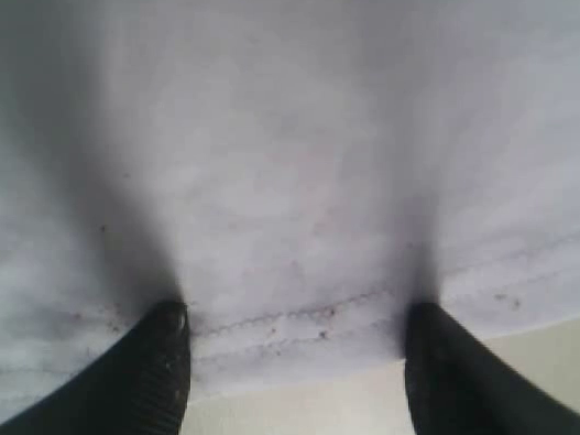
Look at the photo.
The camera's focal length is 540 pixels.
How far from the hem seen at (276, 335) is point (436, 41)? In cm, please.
6.9 centimetres
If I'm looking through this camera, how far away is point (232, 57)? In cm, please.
9.6 centimetres
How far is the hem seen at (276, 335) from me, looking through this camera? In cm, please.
12.2 centimetres
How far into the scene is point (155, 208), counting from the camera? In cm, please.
10.9 centimetres
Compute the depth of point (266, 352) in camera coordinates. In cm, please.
12.4 centimetres
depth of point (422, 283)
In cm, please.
11.6 centimetres
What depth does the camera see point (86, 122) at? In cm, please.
10.1 centimetres
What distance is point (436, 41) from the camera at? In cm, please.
9.4 centimetres
